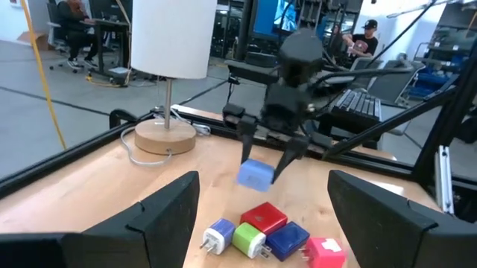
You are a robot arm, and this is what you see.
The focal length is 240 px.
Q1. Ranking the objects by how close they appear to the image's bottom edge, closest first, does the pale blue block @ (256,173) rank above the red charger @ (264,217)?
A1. No

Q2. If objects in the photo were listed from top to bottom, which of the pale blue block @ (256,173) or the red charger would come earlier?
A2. The pale blue block

